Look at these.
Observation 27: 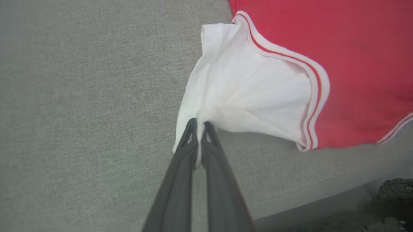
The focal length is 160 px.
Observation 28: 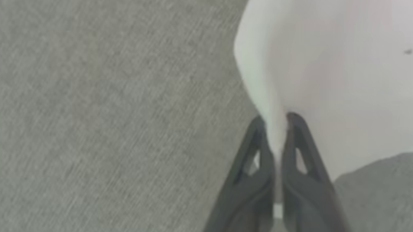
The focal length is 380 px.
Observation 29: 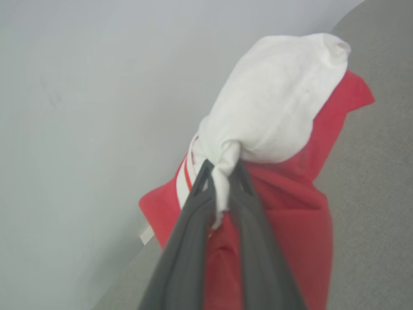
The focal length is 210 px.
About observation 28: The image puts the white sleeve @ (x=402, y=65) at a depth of 0.122 metres.
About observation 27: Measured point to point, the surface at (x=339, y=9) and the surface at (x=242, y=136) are 0.180 metres apart.
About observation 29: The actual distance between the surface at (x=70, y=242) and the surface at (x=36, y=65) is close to 0.418 metres.
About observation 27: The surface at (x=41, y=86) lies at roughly 0.157 metres from the camera.
